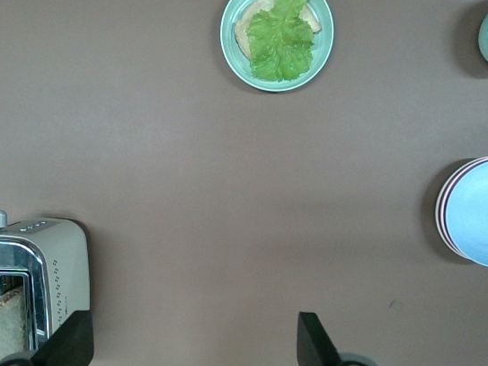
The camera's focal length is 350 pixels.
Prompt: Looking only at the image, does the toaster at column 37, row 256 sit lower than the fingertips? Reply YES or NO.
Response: NO.

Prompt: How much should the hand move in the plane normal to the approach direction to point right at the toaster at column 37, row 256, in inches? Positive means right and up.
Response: [-10.1, -1.9]

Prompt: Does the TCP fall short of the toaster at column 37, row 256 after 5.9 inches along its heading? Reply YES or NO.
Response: YES.

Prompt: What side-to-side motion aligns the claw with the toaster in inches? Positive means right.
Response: -10.1

